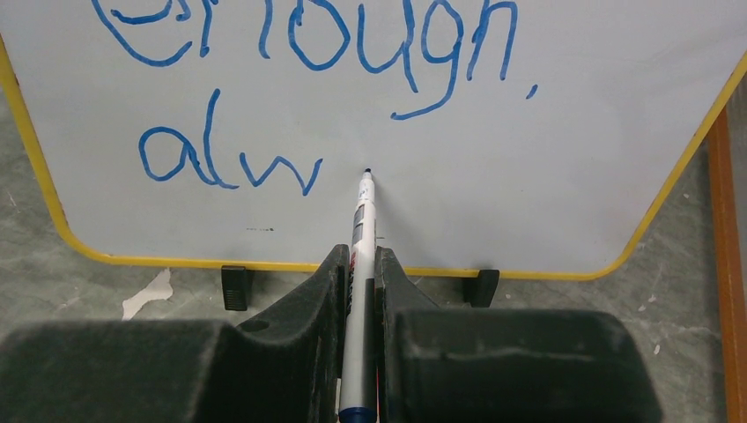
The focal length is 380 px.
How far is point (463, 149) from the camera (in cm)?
20.3
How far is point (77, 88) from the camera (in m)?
0.168
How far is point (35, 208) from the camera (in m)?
0.237
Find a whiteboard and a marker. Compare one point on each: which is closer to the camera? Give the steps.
Whiteboard: at (209, 110), depth ~ 18.0 cm
Marker: at (358, 407), depth ~ 8.7 cm
Depths: 8.7 < 18.0
Closer to the camera: marker
